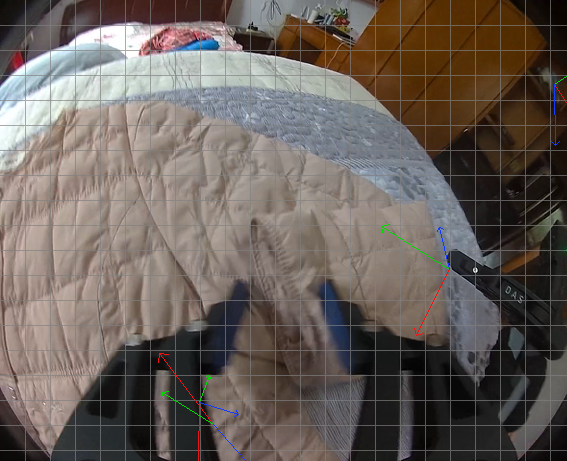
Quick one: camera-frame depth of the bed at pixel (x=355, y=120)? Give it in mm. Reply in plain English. Roughly 326 millimeters from the viewpoint.
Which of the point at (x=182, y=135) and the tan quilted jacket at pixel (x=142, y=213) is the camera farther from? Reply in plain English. the point at (x=182, y=135)
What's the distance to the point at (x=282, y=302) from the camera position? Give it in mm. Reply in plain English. 135 millimeters, roughly.
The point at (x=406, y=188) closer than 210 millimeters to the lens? no
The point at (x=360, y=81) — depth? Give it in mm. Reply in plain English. That's 1272 millimeters.
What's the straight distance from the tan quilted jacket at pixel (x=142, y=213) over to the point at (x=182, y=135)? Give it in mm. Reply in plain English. Roughly 81 millimeters.
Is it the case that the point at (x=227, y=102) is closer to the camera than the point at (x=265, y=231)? no
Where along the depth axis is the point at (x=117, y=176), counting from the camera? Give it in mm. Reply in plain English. It's 130 millimeters away.
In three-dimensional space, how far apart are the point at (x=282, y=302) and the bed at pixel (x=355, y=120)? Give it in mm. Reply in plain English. Around 329 millimeters, point to point.
